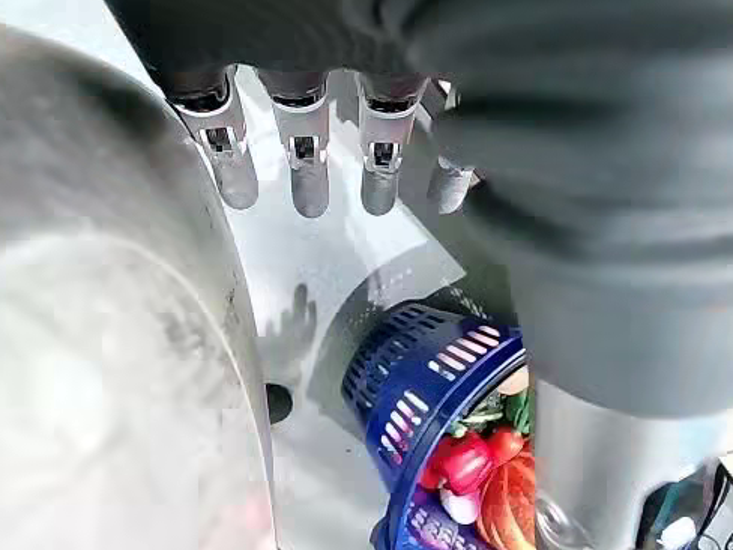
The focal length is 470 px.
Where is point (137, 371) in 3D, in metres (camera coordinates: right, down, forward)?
(-0.042, 0.018, 0.083)

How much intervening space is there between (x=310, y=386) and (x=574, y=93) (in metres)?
0.59

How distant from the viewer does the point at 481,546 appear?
490mm

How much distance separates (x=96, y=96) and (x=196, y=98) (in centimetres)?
1.9

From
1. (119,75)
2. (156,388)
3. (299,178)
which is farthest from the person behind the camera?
(299,178)

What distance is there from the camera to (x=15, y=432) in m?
0.06

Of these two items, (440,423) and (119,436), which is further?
(440,423)

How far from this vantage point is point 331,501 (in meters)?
0.65

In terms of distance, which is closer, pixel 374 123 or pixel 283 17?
pixel 283 17

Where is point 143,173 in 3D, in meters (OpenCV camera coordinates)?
(-0.047, -0.021, 0.100)

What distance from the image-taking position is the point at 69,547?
0.06 metres

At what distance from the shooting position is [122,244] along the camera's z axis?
0.09 meters

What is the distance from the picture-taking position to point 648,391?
0.06 meters

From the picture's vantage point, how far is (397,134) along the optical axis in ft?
0.50

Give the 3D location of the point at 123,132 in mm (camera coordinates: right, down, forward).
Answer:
(-51, -29, 100)

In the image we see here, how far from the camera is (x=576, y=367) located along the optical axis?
0.07 meters

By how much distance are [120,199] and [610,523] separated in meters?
0.11

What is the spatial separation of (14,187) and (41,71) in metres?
0.03

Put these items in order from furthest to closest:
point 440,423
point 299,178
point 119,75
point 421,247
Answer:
point 421,247, point 440,423, point 299,178, point 119,75

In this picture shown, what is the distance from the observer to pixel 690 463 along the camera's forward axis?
0.230ft

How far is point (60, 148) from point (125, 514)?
0.212 ft

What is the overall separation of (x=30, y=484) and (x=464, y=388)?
346 millimetres
